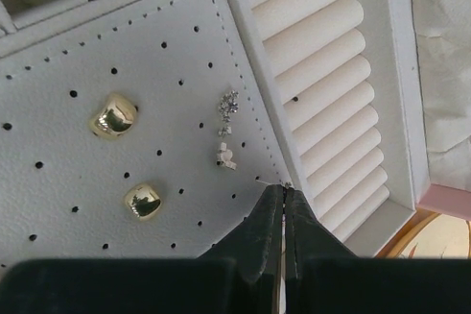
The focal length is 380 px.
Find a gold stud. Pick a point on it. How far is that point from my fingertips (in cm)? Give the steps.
Where the fingertips would meet: at (283, 196), depth ≈ 14.9 cm
Gold stud: at (114, 120), depth ≈ 10.3 cm
Ahead = object depth − fingertip depth = 10.3 − 14.9 = -4.6 cm
Right of the fingertips ≈ -4.6 cm
Down from the fingertips ≈ -2.6 cm
Straight-line distance = √(ahead² + right² + down²) = √((-4.6)² + (-4.6)² + (-2.6)²) = 7.0 cm
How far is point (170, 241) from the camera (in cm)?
12.8
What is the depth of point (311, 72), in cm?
16.0
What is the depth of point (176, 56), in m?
0.11
